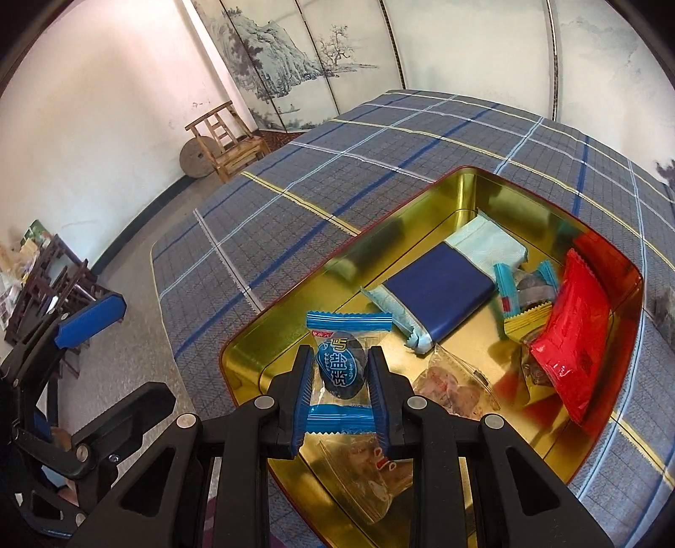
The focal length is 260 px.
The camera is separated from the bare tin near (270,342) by 16.3 cm.
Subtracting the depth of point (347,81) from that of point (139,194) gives 123.2 cm.
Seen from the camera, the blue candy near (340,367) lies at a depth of 10.8 cm.
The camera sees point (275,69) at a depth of 102.5 cm.
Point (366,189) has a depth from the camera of 27.3 cm.
